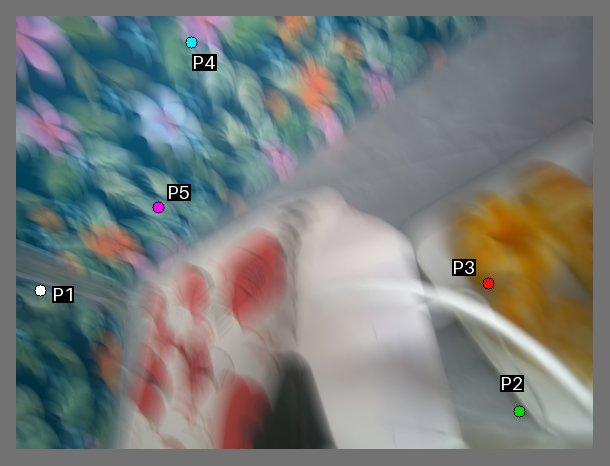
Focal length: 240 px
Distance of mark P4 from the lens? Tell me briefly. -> It's about 34.5 cm away.
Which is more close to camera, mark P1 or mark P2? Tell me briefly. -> Mark P2.
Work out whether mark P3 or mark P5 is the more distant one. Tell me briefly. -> I think mark P5.
